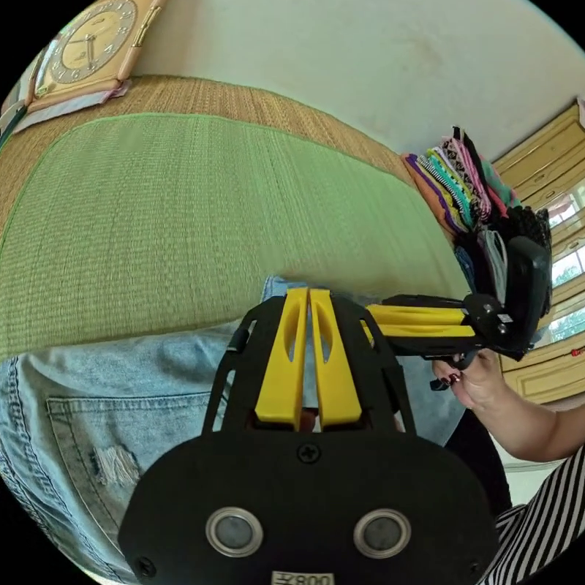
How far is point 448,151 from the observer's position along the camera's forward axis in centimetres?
62.6

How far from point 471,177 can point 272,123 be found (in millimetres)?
809

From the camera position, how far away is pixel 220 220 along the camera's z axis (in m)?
0.264

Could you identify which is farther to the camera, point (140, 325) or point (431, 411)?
point (431, 411)

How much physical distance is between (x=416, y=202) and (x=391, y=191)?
7.03 inches

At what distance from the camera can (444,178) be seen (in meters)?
0.662

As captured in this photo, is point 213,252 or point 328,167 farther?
point 328,167

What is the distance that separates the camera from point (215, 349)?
177 millimetres

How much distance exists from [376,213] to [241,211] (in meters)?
0.339

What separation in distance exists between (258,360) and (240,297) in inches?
6.65

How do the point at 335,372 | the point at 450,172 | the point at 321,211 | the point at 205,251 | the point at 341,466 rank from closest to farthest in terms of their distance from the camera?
the point at 341,466 < the point at 335,372 < the point at 205,251 < the point at 321,211 < the point at 450,172

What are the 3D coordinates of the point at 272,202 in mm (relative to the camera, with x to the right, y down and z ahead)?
(-34, -145, 316)

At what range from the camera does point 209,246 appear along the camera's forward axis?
0.245m

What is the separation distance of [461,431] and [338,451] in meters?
0.508

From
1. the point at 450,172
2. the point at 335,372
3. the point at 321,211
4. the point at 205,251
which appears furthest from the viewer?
the point at 450,172

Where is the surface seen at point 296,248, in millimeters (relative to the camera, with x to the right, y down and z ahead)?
(5, -66, 305)

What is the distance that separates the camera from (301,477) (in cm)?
4.0

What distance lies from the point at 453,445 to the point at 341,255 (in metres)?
0.474

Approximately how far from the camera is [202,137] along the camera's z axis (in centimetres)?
30.1

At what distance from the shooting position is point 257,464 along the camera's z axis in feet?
0.142

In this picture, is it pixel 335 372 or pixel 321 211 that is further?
pixel 321 211

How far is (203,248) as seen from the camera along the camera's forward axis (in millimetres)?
240

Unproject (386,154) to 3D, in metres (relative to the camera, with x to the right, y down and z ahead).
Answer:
(0.397, -0.610, 0.726)
